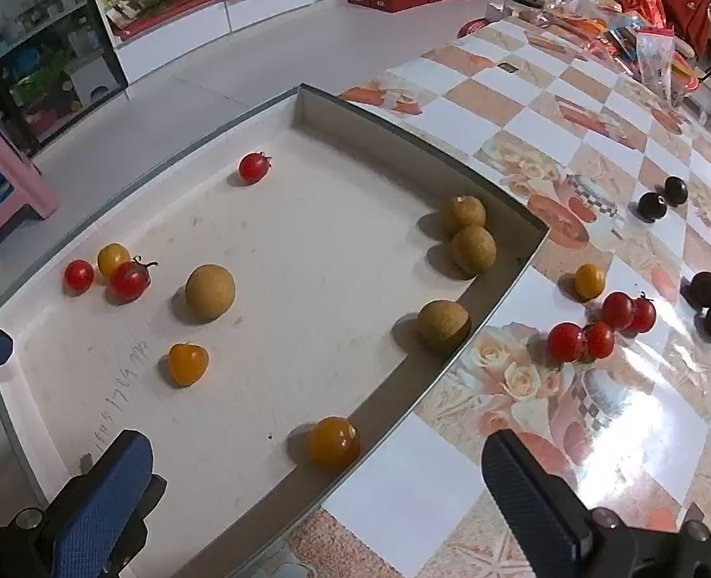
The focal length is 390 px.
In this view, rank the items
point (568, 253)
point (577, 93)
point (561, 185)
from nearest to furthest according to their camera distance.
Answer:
point (568, 253)
point (561, 185)
point (577, 93)

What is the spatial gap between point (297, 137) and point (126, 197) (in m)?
0.134

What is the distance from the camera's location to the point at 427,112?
31.8 cm

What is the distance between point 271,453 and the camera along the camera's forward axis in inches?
6.51

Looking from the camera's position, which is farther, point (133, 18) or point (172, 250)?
point (133, 18)

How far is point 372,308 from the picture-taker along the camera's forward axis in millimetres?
209

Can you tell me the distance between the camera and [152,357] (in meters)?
0.187

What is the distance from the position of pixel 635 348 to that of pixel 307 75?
149.9cm

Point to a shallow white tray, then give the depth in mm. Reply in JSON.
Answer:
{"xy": [326, 97], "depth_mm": 268}

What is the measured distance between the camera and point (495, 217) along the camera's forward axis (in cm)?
22.7

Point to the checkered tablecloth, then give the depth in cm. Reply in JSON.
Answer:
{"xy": [476, 552], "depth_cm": 14.9}

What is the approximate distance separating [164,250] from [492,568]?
0.258 metres

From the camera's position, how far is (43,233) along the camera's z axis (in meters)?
0.964

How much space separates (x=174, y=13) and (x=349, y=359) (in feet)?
5.779

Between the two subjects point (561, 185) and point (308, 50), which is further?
point (308, 50)

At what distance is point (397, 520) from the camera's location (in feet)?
0.513

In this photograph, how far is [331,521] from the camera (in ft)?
0.504

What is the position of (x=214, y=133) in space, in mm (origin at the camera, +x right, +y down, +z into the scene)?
(-95, -110, 246)

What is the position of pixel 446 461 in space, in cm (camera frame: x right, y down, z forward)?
(4.6, 8.2, 17.4)
